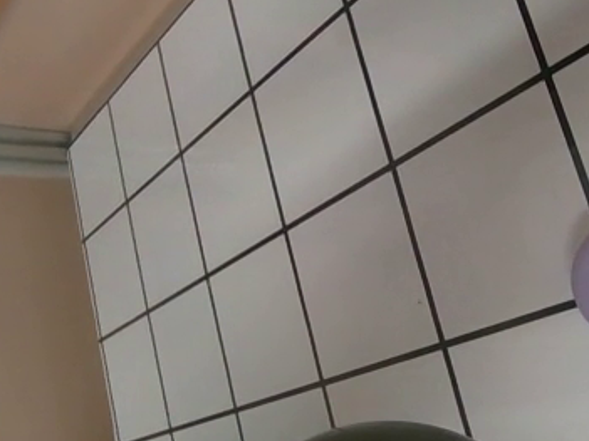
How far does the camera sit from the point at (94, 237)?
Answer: About 26.0 inches
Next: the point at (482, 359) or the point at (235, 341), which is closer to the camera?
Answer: The point at (482, 359)
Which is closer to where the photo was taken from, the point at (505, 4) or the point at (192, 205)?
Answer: The point at (505, 4)
